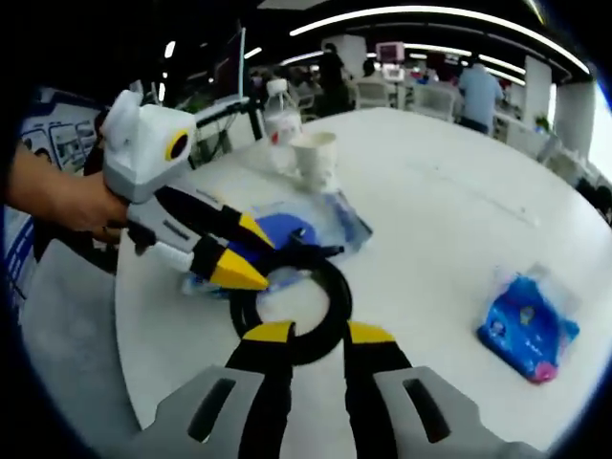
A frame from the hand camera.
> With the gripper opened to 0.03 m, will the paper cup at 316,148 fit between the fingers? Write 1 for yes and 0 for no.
0
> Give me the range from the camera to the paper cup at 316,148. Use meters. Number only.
0.243
